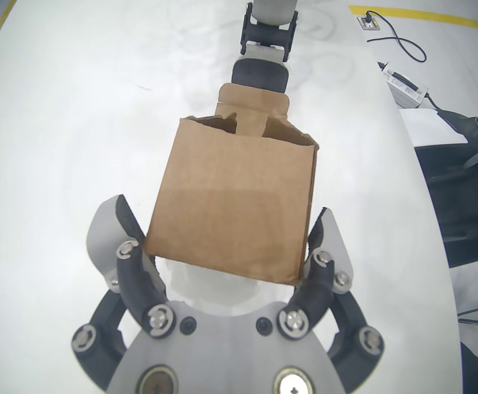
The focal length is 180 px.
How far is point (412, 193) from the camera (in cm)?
18.0
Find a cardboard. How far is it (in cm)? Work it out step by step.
Location: (233, 205)
Edges: (167, 163), (311, 196)
Apparent size = sqrt((311 - 167)^2 + (196 - 163)^2) = 148 px
Physical size: about 8.5 cm
Distance = focal length * physical size / apparent size = 180 * 8.5 / 148 = 10.3 cm
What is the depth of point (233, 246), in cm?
9.5
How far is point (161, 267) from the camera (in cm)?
16.1
